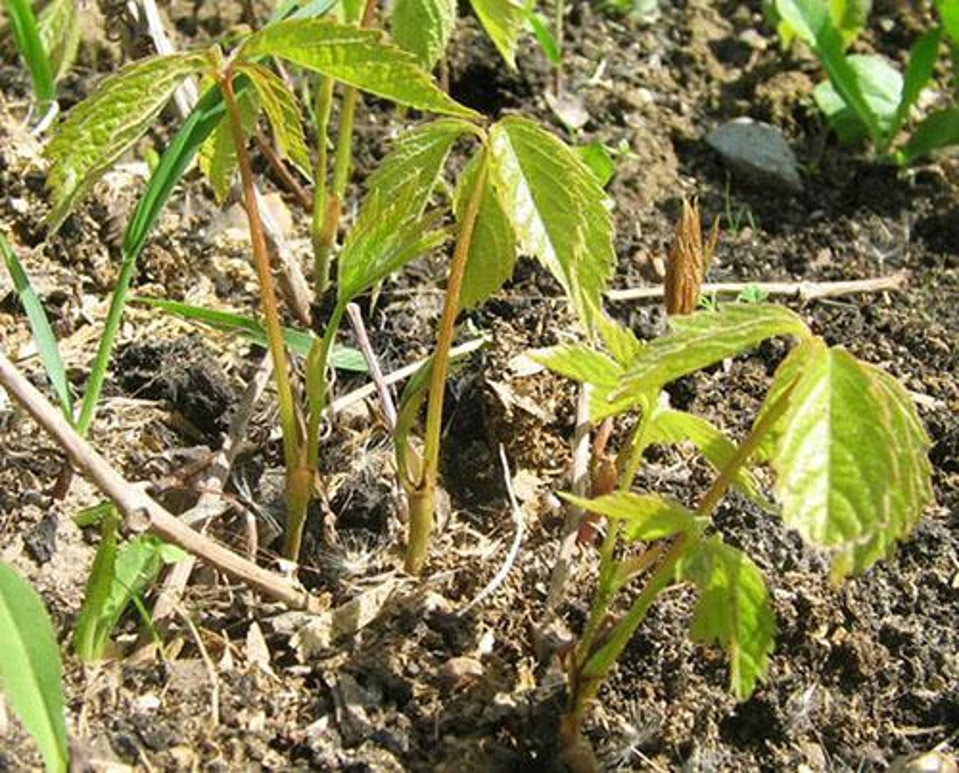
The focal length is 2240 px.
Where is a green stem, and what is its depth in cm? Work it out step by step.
Position in the image: (440, 378)
Edges: (413, 574), (482, 152)
Size in the image = √((482 - 413)² + (574 - 152)²) = 428 px
Real size ≈ 10.6 cm
Distance = focal length · real size / size in the image = 2240 · 10.6 / 428 = 55.5 cm
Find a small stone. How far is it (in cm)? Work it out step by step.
Position in the image: (756, 154)
Edges: (714, 129), (800, 181)
Size in the image = √((800 - 714)² + (181 - 129)²) = 100 px
Real size ≈ 3.4 cm
Distance = focal length · real size / size in the image = 2240 · 3.4 / 100 = 76.2 cm
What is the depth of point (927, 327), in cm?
68.7
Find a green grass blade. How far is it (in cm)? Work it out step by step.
Position in the image: (256, 330)
Edges: (135, 298), (365, 363)
Size in the image = √((365 - 135)² + (363 - 298)²) = 239 px
Real size ≈ 6.2 cm
Distance = focal length · real size / size in the image = 2240 · 6.2 / 239 = 58.1 cm
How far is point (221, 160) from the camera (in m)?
0.560
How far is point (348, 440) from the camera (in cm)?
61.5
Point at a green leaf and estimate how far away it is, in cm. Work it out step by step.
Position in the image: (353, 62)
Edges: (261, 29), (478, 116)
Size in the image = √((478 - 261)² + (116 - 29)²) = 234 px
Real size ≈ 5.1 cm
Distance = focal length · real size / size in the image = 2240 · 5.1 / 234 = 48.8 cm
